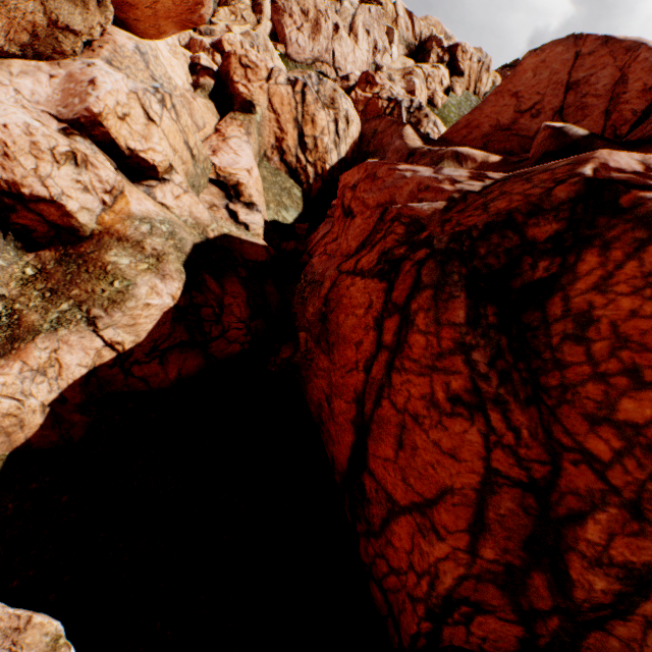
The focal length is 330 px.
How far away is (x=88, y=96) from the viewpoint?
11.3 m

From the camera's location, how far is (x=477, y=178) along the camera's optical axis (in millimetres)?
10578

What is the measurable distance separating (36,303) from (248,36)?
30972 mm

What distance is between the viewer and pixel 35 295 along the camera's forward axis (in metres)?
11.0

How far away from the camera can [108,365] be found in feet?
36.3

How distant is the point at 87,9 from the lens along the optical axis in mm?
12031

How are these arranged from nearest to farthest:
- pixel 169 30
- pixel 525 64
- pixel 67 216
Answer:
pixel 67 216 → pixel 169 30 → pixel 525 64

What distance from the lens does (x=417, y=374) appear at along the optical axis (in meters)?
7.96

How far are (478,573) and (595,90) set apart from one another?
31857mm

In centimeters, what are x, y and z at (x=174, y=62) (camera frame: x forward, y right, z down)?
(2250, -1044, -1818)

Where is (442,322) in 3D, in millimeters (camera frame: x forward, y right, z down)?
(7453, 2667, -82)

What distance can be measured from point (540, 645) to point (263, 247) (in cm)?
1736

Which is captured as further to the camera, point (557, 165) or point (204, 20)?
point (204, 20)

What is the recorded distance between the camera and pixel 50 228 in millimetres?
11547

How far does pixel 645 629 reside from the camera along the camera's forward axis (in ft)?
19.8

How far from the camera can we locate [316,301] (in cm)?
1250

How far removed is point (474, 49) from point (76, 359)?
7121 centimetres

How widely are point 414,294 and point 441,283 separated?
76 cm

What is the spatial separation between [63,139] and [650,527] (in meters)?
18.1

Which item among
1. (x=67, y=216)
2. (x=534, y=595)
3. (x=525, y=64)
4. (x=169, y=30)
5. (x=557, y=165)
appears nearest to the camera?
(x=534, y=595)

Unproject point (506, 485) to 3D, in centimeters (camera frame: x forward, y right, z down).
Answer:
(667, 370, 326)

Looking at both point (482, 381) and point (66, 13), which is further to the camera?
point (66, 13)

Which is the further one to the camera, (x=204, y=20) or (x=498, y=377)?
(x=204, y=20)
